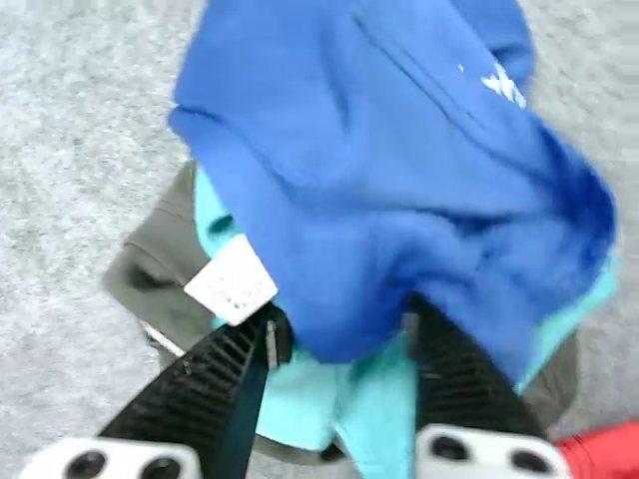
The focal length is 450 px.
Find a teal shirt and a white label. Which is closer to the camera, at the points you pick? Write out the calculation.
Teal shirt: pixel (320, 398), depth ≈ 15.1 cm
White label: pixel (231, 281), depth ≈ 12.0 cm
Compare the depths: 12.0 < 15.1
Closer to the camera: white label
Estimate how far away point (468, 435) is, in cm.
7.6
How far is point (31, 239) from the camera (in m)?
0.209
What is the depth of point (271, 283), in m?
0.122
